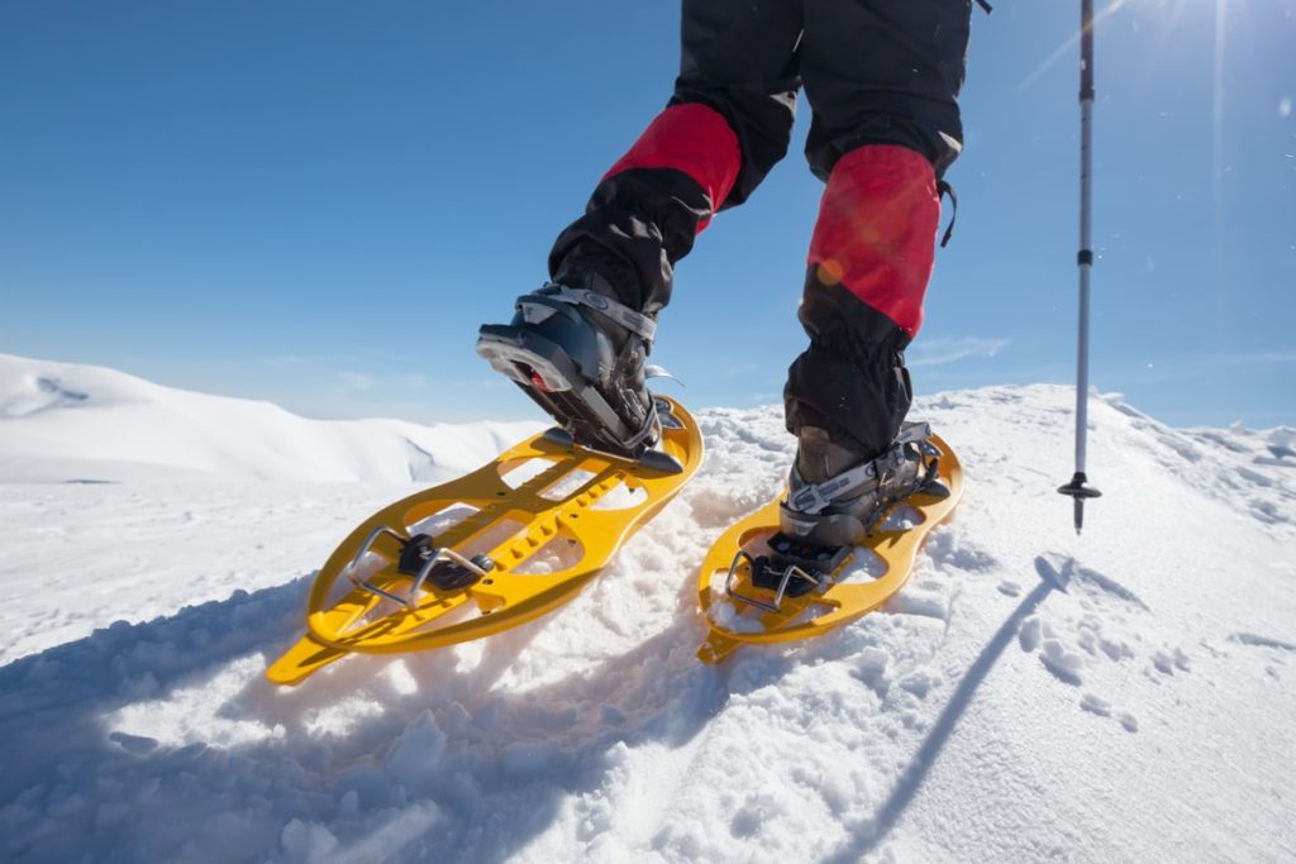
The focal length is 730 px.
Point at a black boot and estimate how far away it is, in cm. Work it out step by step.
Position in the image: (581, 364)
Edges: (518, 300), (656, 440)
Apparent span = √((656 − 518)² + (440 − 300)²) = 197 px
Real span ≈ 24.0 cm
Depth = focal length × real span ÷ apparent span = 730 × 24.0 ÷ 197 = 88.9 cm
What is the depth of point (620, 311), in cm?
90.4
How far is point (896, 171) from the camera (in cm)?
87.4
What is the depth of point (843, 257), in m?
0.877
